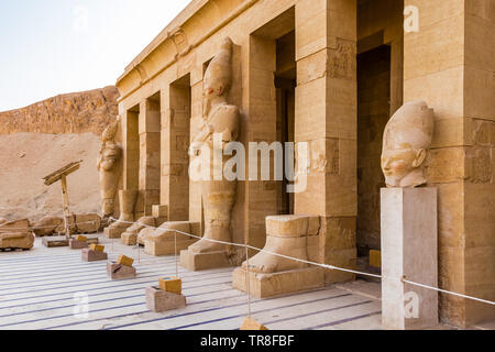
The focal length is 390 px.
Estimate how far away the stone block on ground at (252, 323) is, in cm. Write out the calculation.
Edge pixels: (239, 327), (267, 328)
Physical size ≈ 21.5 cm
Size in the image = sqrt((267 - 239)^2 + (328 - 327)^2) = 28 px
Distance = focal length * physical size / size in the image = 390 * 21.5 / 28 = 299.5 cm
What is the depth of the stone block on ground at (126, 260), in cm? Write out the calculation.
Edge pixels: (117, 257), (133, 262)
Physical size ≈ 24.5 cm
Size in the image = sqrt((133 - 117)^2 + (262 - 257)^2) = 17 px
Distance = focal length * physical size / size in the image = 390 * 24.5 / 17 = 562.1 cm
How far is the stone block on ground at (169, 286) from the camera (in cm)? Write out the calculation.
Edge pixels: (158, 285), (181, 285)
Physical size ≈ 25.1 cm
Size in the image = 181 - 158 = 23 px
Distance = focal length * physical size / size in the image = 390 * 25.1 / 23 = 425.6 cm
